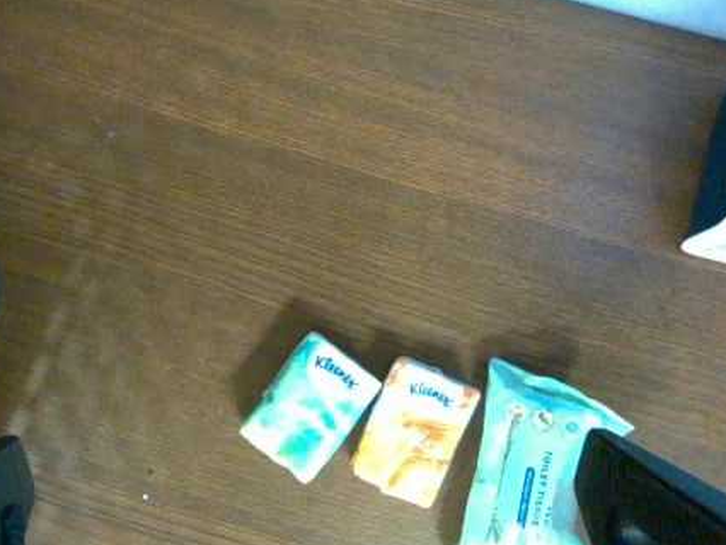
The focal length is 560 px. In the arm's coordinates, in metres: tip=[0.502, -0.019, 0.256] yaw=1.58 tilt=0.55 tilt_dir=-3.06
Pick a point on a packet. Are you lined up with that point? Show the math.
Packet: at (319, 394)
Spot straight below the gripper: (324, 363)
Gap right in the picture ~ -0.003 m
Gap up in the picture ~ -0.019 m
Picture right, in the arm's axes = (cos(yaw), sin(yaw)) = (cos(1.58), sin(1.58)) = (-0.009, 1.000)
Picture up, in the arm's axes = (-sin(yaw), cos(yaw)) = (-1.000, -0.009)
Move = gap right * picture right + gap up * picture up = -0.003 * (-0.009, 1.000) + (-0.019) * (-1.000, -0.009) = (0.019, -0.003) m
New position = tip + move = (0.502, -0.019) + (0.019, -0.003) = (0.521, -0.022) m
Length of the move = sqrt(0.019**2 + (-0.003)**2) = 0.019 m
Lined up (within 0.02 m)? 0.019 < 0.02, so yes
